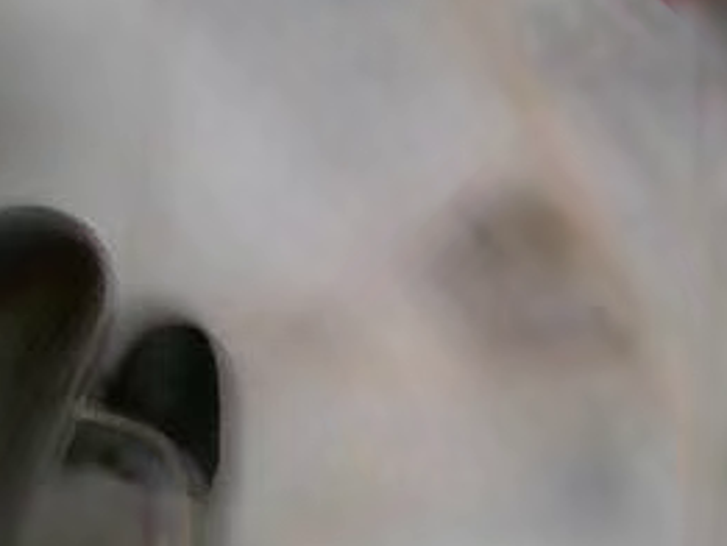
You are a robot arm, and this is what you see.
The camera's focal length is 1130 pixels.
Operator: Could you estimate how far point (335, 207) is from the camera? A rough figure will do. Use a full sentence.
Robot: Seen from the camera, point (335, 207) lies at a depth of 0.65 m.
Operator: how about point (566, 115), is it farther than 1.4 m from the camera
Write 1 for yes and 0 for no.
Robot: 0
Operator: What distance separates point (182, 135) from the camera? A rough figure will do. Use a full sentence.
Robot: Point (182, 135) is at a depth of 0.64 m.
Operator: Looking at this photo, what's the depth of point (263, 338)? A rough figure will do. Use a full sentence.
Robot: Relative to the camera, point (263, 338) sits at a depth of 0.64 m.
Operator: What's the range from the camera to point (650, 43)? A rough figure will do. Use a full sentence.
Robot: Point (650, 43) lies at roughly 0.66 m from the camera.
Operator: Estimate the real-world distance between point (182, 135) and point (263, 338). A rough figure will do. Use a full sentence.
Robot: Going straight from point (182, 135) to point (263, 338) covers 0.12 m.
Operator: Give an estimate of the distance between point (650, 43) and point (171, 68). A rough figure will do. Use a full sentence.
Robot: Point (650, 43) and point (171, 68) sit about 0.28 m from each other.
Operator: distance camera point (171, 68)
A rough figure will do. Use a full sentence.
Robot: The depth at point (171, 68) is 0.64 m.
